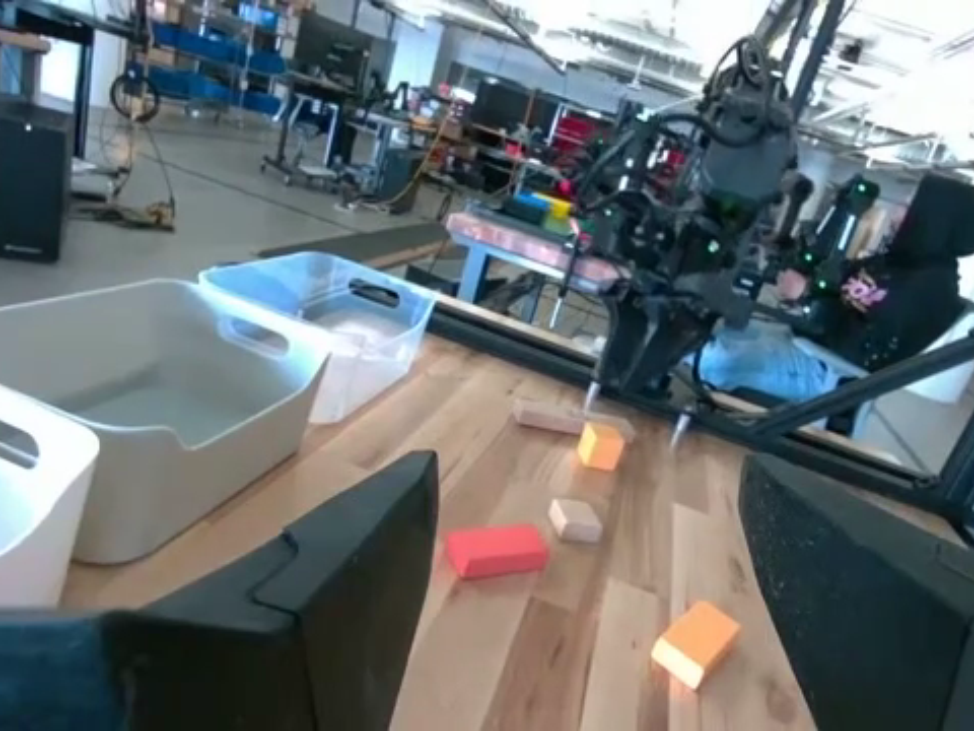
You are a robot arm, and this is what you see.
Input: In a mirrored, selfie-style preview of this shot, which way from the orange block located at x=692, y=646 is the red block located at x=490, y=551: left or right?
a: right
b: left
Output: a: right
Input: To move the orange block located at x=692, y=646 away from the middle of the image, do I slide it right or left?
a: right
b: left
Output: a: right
Input: Would moving the gripper left in the camera's view bring it closer to the red block located at x=490, y=551?
a: yes
b: no
Output: a: yes
